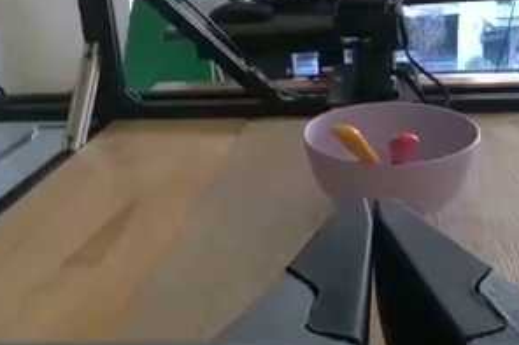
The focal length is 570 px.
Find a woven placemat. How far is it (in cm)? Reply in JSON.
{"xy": [512, 218], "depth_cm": 48.0}
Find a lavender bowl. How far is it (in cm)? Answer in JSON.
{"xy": [423, 183], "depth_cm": 43.2}
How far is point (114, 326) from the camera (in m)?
0.37
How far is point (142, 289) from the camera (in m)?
0.41
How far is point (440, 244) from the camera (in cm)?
8.3
